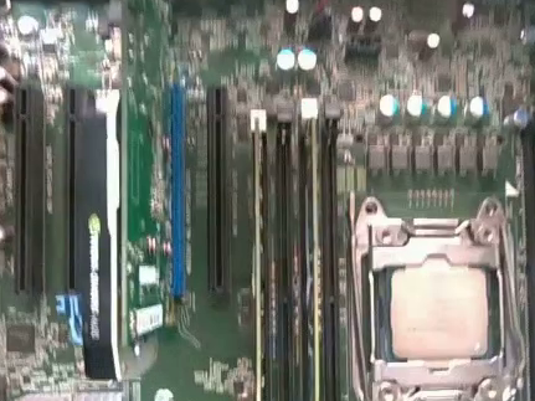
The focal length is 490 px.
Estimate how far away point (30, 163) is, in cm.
20.8
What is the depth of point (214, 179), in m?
0.215
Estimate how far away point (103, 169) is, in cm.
14.8
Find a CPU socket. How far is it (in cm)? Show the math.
Pixel: (436, 335)
Opposite edges: (353, 314), (517, 307)
Size in the image = sqrt((517 - 353)**2 + (314 - 307)**2) = 164 px
Real size ~ 7.4 cm
Depth = focal length * real size / size in the image = 490 * 7.4 / 164 = 22.1 cm
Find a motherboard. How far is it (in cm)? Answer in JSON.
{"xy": [224, 227], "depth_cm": 21.5}
